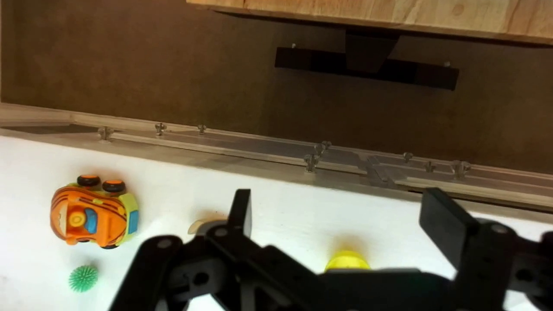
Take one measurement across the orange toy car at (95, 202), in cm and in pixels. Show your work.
Actual size: about 9.1 cm
Edge pixels: (91, 240), (98, 177)
Size in the image = sqrt((98 - 91)^2 + (240 - 177)^2) = 63 px
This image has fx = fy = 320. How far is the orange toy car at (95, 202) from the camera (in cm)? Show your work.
Distance from the camera = focal length * actual size / size in the image = 320 * 9.1 / 63 = 46.2 cm
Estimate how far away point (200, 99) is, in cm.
128.1
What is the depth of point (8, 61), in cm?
143.5
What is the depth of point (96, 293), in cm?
49.9
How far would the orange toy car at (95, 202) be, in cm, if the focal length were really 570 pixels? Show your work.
Distance from the camera = focal length * actual size / size in the image = 570 * 9.1 / 63 = 82.3 cm
